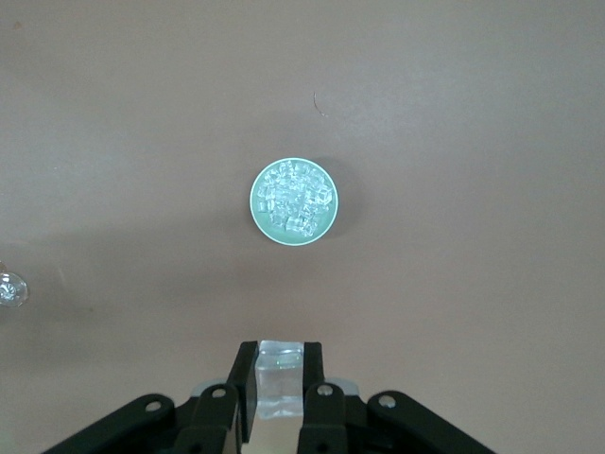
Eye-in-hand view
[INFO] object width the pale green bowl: 13 centimeters
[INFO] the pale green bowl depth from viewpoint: 58 centimeters
